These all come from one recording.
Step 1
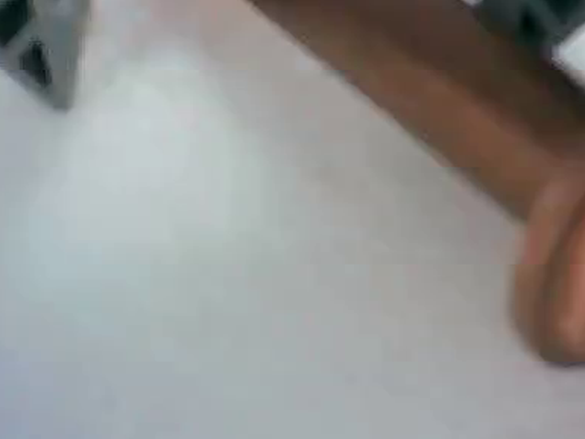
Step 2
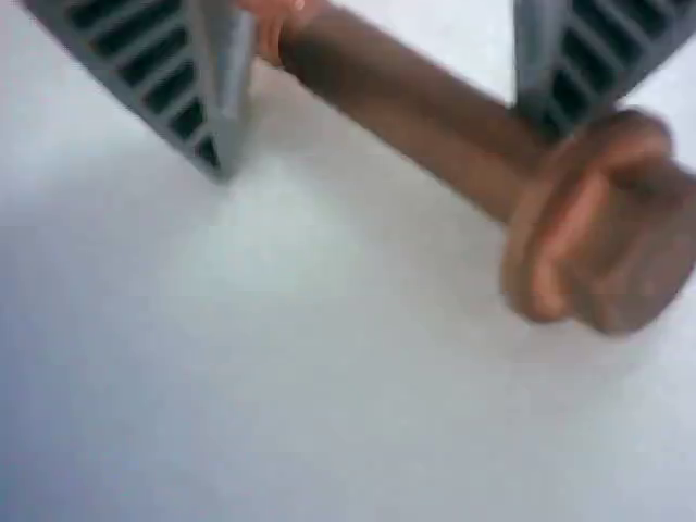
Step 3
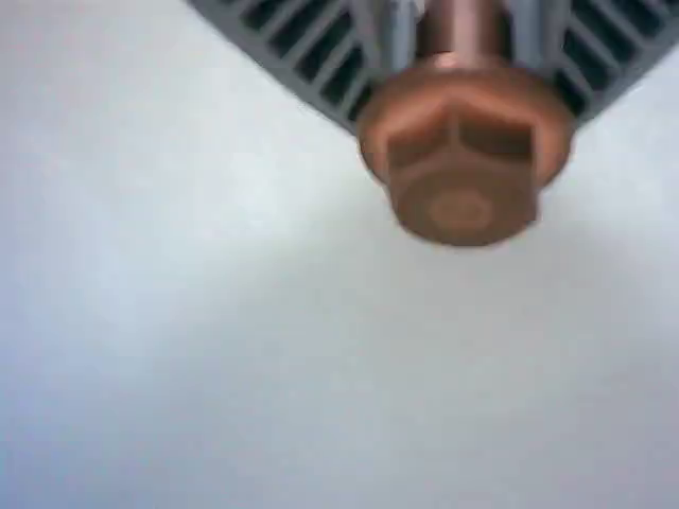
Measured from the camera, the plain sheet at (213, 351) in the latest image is 15.7 cm away.
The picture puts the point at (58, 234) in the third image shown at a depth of 13.8 cm.
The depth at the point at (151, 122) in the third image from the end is 11.6 cm.
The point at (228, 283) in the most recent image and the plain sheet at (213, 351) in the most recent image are 2.8 cm apart.
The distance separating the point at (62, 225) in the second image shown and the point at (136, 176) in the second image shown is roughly 2.6 cm.
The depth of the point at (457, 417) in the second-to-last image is 14.0 cm.
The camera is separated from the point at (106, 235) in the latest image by 13.7 cm.
